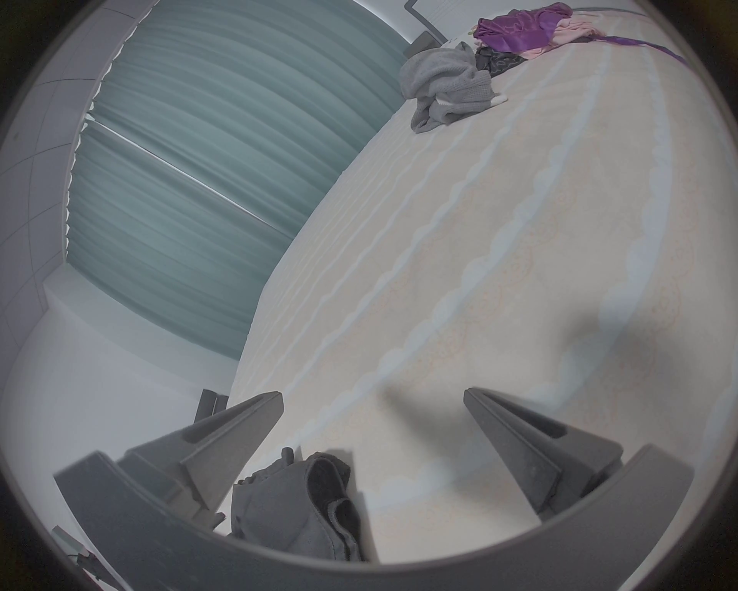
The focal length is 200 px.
Input: Tell me how far it is between the spot at (446,149) and the spot at (343,339). Answer in cm.
Output: 26.3 centimetres
Input: Tell me the distance between the camera and the spot at (232,292). Answer in cm.
Output: 151.4 centimetres
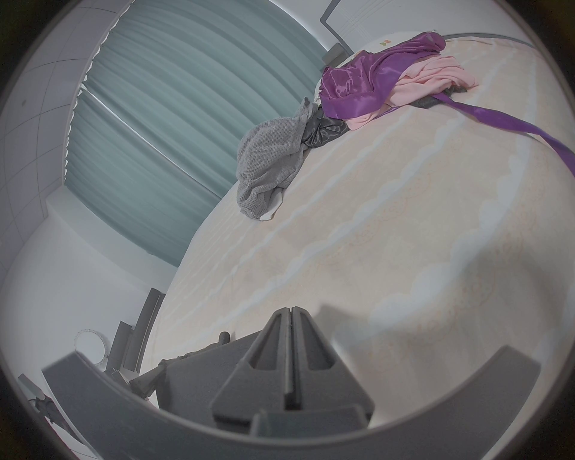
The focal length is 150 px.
Input: Tell me how far it is between the spot at (356,98) and the spot at (176,124). Answer in cm.
Output: 154.8 centimetres
Input: Tell me the distance between the camera and the spot at (217,184). Answer in cm.
Output: 142.8 centimetres
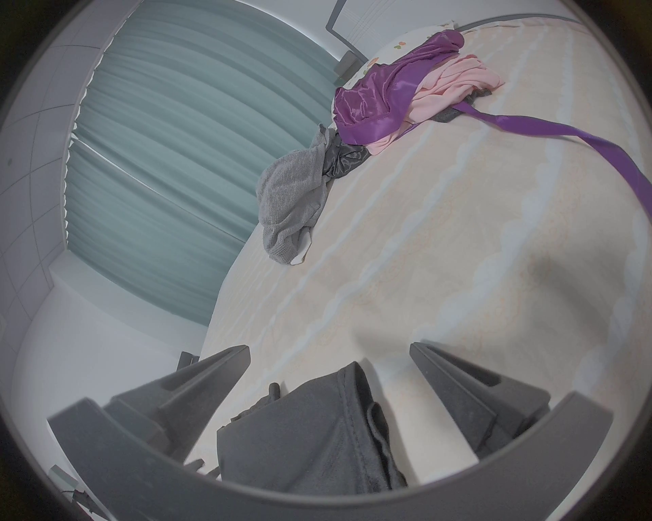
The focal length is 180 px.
Input: Tell me how far it is between the spot at (231,326) and the spot at (237,141). Answer in cm.
Output: 128.8 centimetres
Input: Tell me the distance between the camera and the spot at (342,229). Answer in cm.
Output: 22.1 centimetres
